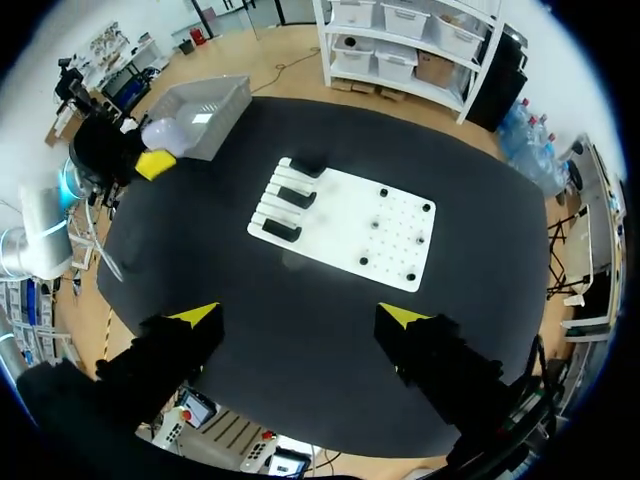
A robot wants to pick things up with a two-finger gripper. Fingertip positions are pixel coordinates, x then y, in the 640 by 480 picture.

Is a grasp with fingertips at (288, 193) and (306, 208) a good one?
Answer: No

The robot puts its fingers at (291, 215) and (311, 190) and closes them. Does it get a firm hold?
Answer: Yes

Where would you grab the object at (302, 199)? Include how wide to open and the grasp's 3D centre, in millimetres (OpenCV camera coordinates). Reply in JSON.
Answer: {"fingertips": [[293, 212], [302, 190]], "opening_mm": 42, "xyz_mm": [-15, -53, 344]}

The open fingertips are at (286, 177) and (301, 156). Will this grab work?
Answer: Yes

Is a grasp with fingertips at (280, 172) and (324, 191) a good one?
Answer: No

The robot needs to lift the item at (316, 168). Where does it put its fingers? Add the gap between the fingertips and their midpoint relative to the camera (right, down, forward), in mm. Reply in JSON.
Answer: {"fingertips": [[303, 181], [315, 160]], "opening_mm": 46, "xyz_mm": [4, -109, 357]}

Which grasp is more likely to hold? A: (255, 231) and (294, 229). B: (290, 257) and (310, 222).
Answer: B

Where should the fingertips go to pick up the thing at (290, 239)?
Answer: [[280, 246], [290, 222]]

